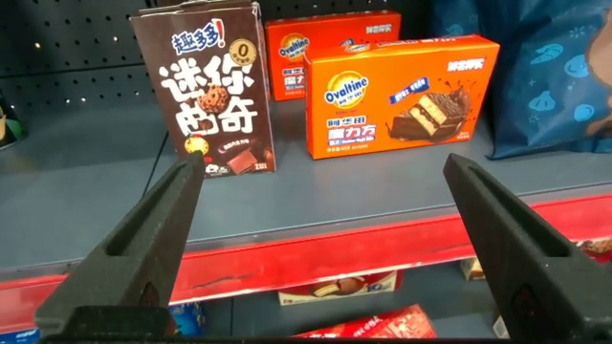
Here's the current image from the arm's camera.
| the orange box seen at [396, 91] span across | 4.1 inches |
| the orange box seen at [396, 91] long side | 6.8 inches |
